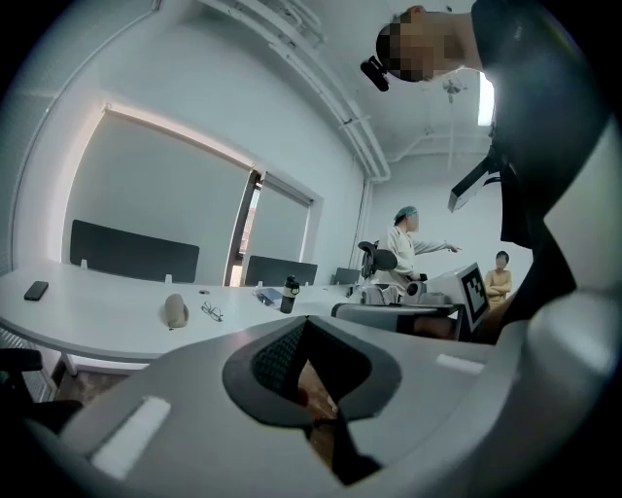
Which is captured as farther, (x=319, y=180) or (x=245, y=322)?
(x=319, y=180)

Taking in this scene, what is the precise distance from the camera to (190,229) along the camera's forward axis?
84.7cm

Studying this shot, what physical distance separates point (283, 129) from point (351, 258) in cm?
202.1

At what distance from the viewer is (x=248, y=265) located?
100.9 cm

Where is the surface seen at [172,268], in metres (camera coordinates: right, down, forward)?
(-0.772, 0.122, 0.654)

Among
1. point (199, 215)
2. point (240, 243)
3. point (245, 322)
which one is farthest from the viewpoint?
point (240, 243)

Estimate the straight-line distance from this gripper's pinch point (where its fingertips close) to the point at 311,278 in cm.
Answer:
143.1

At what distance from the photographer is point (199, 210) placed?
34.60 inches

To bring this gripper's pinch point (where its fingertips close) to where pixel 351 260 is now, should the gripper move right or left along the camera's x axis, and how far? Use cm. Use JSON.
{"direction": "right", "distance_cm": 70.7}

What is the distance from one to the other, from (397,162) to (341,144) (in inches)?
55.59

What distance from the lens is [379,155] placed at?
198.7cm

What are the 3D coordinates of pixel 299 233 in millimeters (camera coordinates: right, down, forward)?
(-103, -160, 1715)

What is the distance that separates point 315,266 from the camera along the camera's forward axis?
152.9 cm

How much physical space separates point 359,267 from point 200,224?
235.7 cm

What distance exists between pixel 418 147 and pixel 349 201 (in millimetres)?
1971

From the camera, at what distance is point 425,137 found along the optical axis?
1929mm

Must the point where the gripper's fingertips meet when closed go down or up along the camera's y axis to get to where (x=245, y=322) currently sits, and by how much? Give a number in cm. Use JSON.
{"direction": "down", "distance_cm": 28.2}

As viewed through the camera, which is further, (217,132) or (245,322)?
(217,132)

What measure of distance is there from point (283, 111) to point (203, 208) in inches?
46.49

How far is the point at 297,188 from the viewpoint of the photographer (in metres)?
1.520

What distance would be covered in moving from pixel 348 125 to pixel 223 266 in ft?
7.217

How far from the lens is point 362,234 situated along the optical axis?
2.531 metres

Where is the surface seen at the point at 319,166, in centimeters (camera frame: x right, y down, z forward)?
(12.3, -93.5, 157.2)

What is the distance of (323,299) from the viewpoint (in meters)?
1.199

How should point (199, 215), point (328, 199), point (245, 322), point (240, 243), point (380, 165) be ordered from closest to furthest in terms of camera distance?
point (245, 322)
point (199, 215)
point (240, 243)
point (328, 199)
point (380, 165)

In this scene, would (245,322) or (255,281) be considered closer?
(245,322)

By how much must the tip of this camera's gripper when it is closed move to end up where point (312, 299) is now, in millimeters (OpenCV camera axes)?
(23, 359, 1024)
